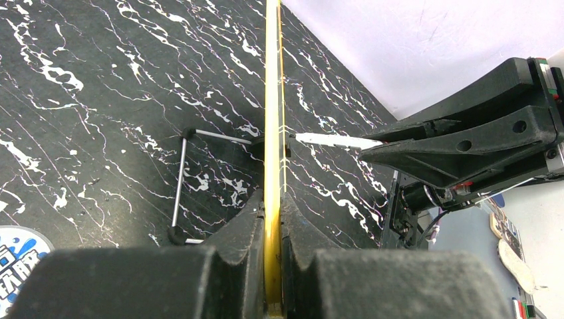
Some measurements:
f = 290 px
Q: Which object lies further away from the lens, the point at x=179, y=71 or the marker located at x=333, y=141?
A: Probably the point at x=179, y=71.
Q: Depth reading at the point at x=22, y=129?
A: 0.289 meters.
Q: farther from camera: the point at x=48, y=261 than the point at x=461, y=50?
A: no
